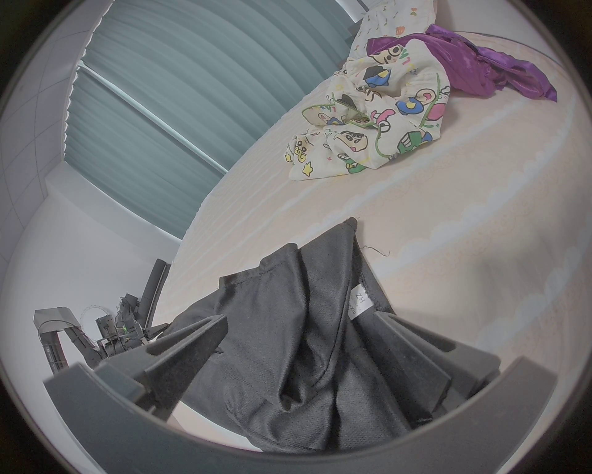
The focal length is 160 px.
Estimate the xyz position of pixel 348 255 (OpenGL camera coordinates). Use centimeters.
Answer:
(4.3, -1.5, -12.6)

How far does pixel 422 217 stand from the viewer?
10.9 cm

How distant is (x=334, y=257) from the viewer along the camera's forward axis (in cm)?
13.3

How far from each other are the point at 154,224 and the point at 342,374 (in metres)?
2.836

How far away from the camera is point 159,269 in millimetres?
1807

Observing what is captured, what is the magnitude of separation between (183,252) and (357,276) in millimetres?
956

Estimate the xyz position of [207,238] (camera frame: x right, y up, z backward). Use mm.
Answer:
(-312, -5, -518)

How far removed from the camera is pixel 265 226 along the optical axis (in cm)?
26.7

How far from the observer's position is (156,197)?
1.588 metres

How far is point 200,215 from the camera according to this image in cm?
99.0

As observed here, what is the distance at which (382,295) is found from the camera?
0.337 feet

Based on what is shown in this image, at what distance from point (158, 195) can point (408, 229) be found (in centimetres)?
237.5

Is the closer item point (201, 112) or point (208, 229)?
point (208, 229)

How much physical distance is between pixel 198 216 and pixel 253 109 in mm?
991

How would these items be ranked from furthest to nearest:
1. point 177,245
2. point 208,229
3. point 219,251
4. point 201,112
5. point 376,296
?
point 177,245
point 201,112
point 208,229
point 219,251
point 376,296

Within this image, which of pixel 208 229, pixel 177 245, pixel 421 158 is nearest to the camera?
pixel 421 158

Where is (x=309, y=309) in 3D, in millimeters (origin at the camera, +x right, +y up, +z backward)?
(11, -58, -122)

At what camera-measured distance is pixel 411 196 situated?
0.401 feet

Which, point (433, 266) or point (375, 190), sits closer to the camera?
point (433, 266)

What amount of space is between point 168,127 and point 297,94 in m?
1.213

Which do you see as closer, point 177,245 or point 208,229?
point 208,229

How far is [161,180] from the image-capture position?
4.724 ft

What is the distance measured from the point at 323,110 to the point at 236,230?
29.6cm
